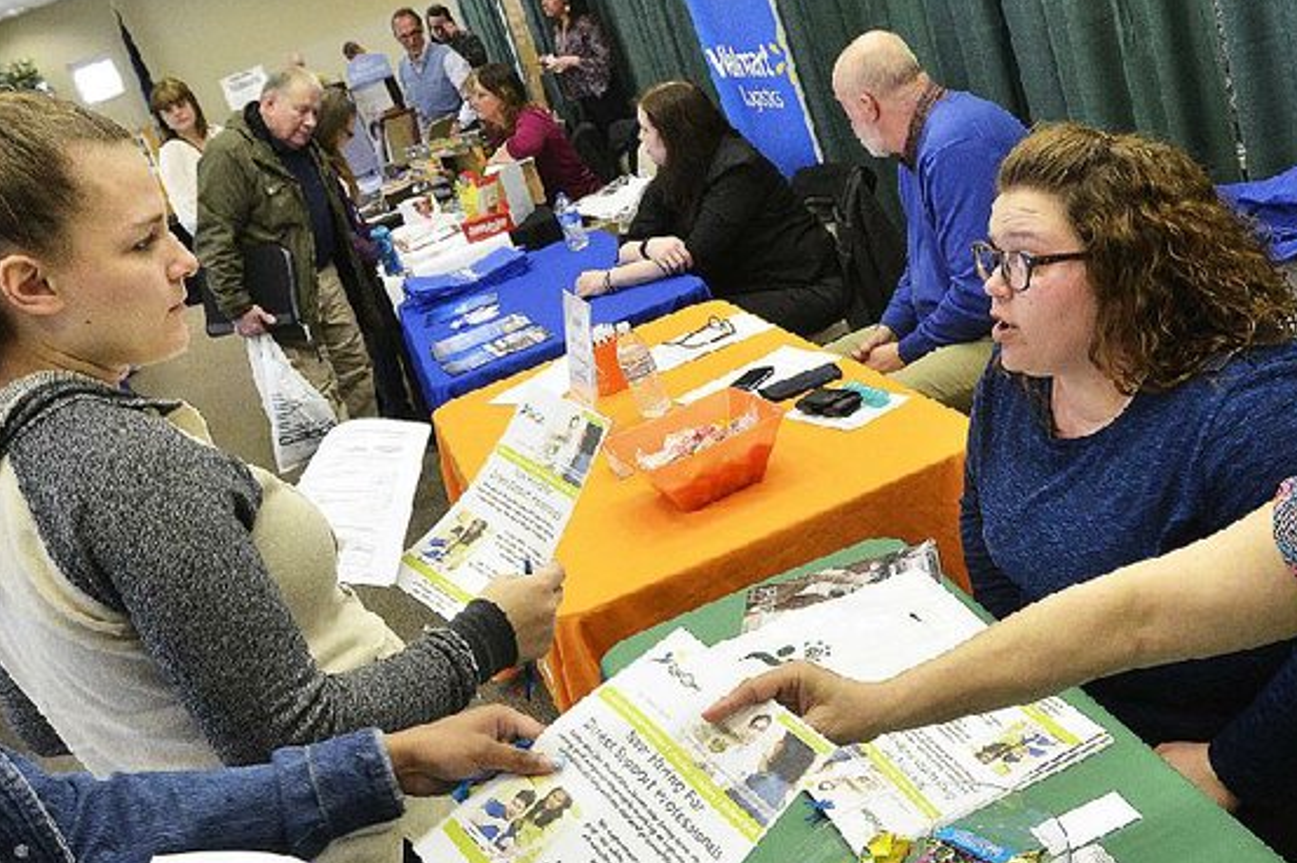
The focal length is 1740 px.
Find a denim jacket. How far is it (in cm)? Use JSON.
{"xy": [83, 810], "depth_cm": 132.0}
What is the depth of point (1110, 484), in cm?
168.8
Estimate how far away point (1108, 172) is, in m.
1.710
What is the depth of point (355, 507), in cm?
197.7
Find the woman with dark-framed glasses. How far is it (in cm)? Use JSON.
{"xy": [1166, 463], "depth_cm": 164.1}
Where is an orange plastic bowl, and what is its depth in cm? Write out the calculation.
Location: (711, 460)
Edges: (618, 463), (782, 420)
Apparent size = sqrt((782 - 618)^2 + (463 - 420)^2) = 170 px
Actual size ≈ 21.1 cm
Distance from the camera = focal length * actual size / apparent size = 1740 * 21.1 / 170 = 216.0 cm
